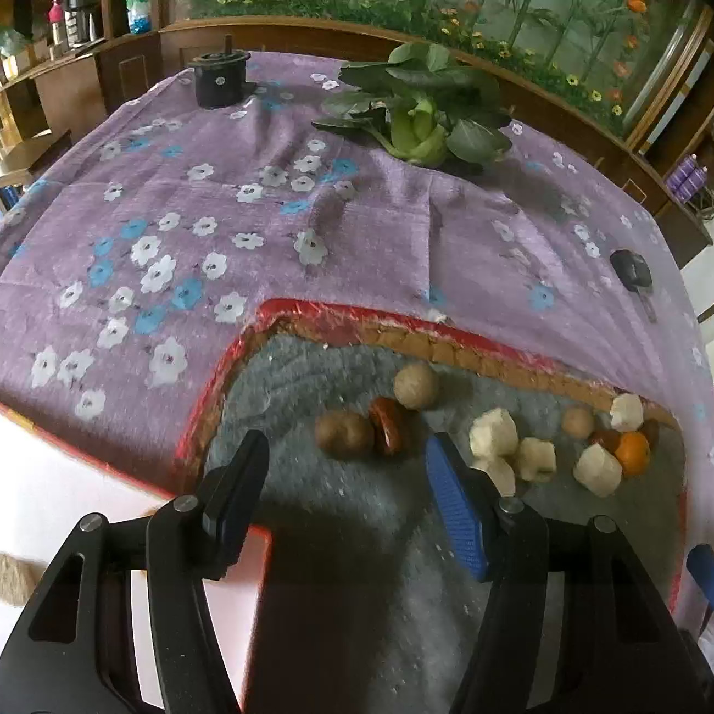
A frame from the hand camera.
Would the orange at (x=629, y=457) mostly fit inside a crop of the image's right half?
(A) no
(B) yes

(B) yes

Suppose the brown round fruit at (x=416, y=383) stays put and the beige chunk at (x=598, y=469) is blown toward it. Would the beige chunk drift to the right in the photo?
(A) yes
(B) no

(B) no

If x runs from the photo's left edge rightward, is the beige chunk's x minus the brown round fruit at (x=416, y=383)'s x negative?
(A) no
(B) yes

(A) no

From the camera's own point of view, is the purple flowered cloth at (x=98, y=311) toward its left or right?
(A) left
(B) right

(A) left

